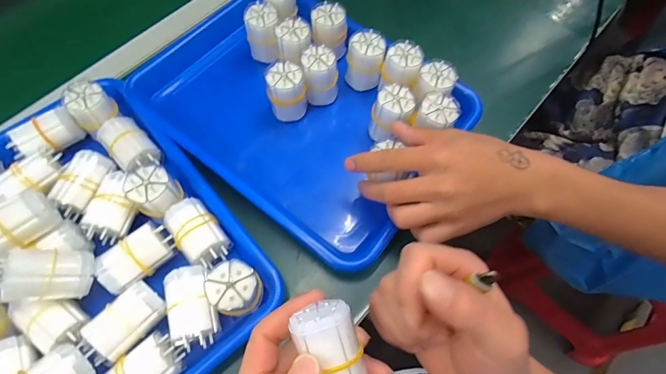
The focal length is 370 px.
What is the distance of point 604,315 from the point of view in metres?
1.05

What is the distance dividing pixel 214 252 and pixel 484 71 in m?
0.51

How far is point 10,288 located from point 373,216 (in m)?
0.30

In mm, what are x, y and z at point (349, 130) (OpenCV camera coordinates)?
(18, -64, 424)

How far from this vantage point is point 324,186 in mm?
391

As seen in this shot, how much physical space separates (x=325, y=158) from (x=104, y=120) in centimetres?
22.9

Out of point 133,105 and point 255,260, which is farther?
point 133,105

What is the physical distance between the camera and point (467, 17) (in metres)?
0.57

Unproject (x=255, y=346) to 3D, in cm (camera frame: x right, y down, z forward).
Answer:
(-5.0, 10.2, 23.9)

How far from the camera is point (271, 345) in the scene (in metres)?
0.24

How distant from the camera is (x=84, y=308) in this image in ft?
1.05

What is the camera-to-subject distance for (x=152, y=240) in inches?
12.86

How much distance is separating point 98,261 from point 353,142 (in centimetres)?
26.8

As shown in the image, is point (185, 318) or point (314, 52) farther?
point (314, 52)

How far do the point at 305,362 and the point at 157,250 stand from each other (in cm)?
18.6

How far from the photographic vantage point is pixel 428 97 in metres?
0.36

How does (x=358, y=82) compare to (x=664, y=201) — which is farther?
(x=358, y=82)

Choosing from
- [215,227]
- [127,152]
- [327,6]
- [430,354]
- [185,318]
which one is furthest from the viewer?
[327,6]

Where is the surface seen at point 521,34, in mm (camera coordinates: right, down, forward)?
(274, -222, 542)

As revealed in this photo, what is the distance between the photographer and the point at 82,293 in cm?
31.2

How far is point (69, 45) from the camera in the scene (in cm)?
74.5

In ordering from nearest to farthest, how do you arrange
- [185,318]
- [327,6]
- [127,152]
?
1. [185,318]
2. [127,152]
3. [327,6]

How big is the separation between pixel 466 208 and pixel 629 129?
48.4cm
